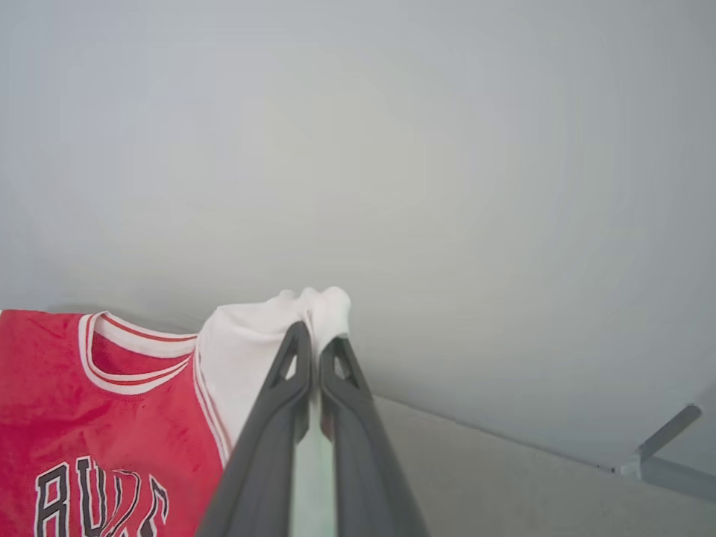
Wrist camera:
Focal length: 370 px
Q1. Does the pale wall near x=312, y=149 sit beyond the 80 centimetres mark from the camera?
A1. no

Q2. In this picture, how far from the camera is pixel x=673, y=280? Report lengths in cm. Leave out the unit.
A2. 41.0

Q3. Order pixel x=594, y=322 and pixel x=422, y=476 by distance to the camera: which is closest?
A3. pixel x=422, y=476

Q4. What's the as-the-crow-flies distance from the pale wall near x=312, y=149 to pixel x=513, y=415? Report lengths in cm. Leave out the unit.
A4. 48.8

Q5. camera to pixel x=214, y=74 distance pls
Report lengths in cm. Leave out the unit.
A5. 38.2

Q6. Tell me the distance from the viewpoint to pixel x=334, y=132. Report lengths in cm. Leave out the unit.
A6. 39.5

